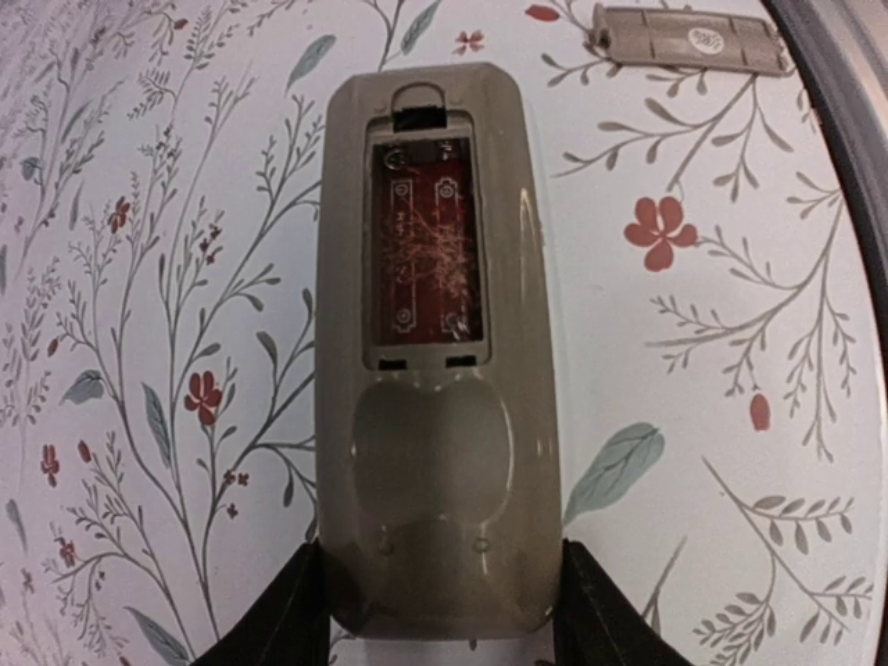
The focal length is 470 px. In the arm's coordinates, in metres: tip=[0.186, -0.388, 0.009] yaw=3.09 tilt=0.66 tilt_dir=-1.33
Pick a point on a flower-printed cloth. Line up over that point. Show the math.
Flower-printed cloth: at (719, 364)
Spot straight below the gripper: (441, 566)
Gap right in the image ≈ 0.063 m
Gap up in the image ≈ 0.042 m
Image right, in the arm's axes = (cos(yaw), sin(yaw)) = (cos(3.09), sin(3.09)) = (-0.999, 0.052)
Image up, in the arm's axes = (-sin(yaw), cos(yaw)) = (-0.052, -0.999)
Move = gap right · image right + gap up · image up = 0.063 · (-0.999, 0.052) + 0.042 · (-0.052, -0.999) = (-0.065, -0.039) m
Target = tip + move = (0.186, -0.388) + (-0.065, -0.039) = (0.121, -0.427) m
Distance to move = √((-0.065)² + (-0.039)²) = 0.076 m
Lined up before the move (within 0.02 m)? 0.076 ≥ 0.02, so no
